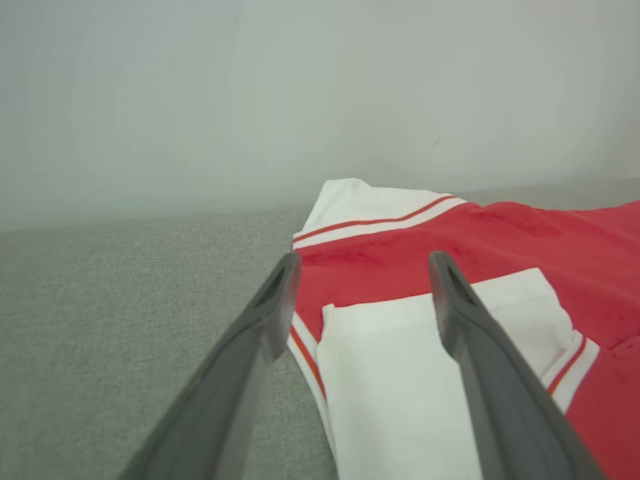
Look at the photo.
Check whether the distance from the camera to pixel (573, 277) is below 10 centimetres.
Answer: no
